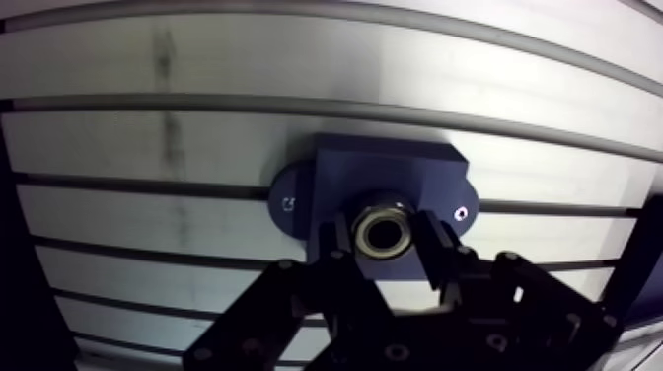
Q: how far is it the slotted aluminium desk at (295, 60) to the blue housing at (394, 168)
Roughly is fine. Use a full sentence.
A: The Euclidean distance from the slotted aluminium desk at (295, 60) to the blue housing at (394, 168) measures 69mm.
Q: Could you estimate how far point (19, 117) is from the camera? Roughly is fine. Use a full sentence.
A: In this image, the depth of point (19, 117) is roughly 176mm.
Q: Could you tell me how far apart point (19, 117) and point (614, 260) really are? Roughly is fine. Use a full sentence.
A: The distance from point (19, 117) to point (614, 260) is 463mm.
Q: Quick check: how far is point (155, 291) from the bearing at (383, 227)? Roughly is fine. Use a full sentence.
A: The direct distance between point (155, 291) and the bearing at (383, 227) works out to 163mm.
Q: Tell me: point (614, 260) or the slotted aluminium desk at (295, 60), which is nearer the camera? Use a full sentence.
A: Comparing point (614, 260) with the slotted aluminium desk at (295, 60), the nearer to the camera is the slotted aluminium desk at (295, 60).
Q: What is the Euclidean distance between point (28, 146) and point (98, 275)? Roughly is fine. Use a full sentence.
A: The distance of point (28, 146) from point (98, 275) is about 103mm.
